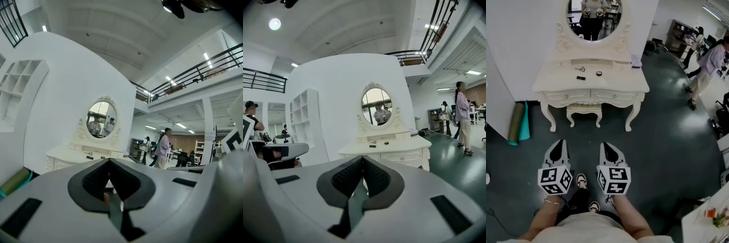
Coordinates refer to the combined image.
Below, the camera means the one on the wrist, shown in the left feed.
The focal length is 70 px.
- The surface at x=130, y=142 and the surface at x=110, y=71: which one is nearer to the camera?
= surface at x=110, y=71
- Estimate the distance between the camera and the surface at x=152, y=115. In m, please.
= 3.94
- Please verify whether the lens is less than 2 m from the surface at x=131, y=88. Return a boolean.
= True
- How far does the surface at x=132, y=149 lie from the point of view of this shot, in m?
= 4.01
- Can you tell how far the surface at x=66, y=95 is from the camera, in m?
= 0.84
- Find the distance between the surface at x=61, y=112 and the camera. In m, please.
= 0.80
